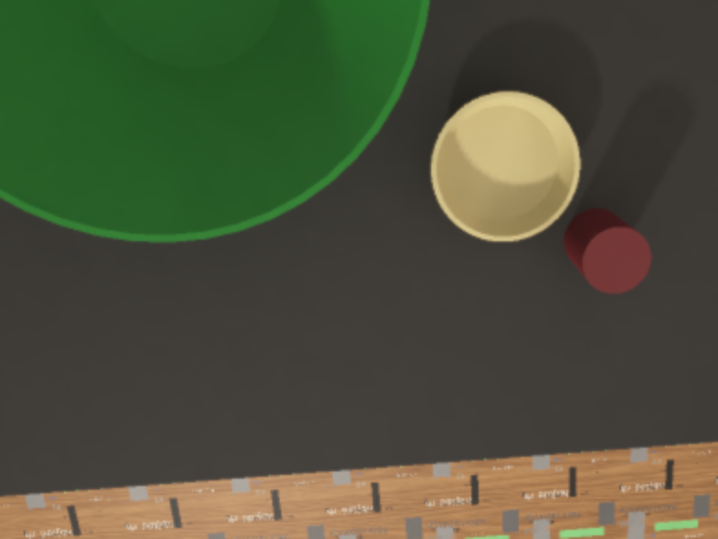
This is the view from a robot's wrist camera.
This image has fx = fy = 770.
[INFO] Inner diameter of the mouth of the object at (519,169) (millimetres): 62
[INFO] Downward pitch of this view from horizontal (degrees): 73
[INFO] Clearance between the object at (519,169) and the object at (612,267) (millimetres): 12
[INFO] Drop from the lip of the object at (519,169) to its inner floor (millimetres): 15
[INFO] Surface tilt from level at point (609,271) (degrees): 0
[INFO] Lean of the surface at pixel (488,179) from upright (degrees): 90
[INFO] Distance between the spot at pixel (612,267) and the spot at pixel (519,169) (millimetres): 64
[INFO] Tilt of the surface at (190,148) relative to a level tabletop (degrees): 51
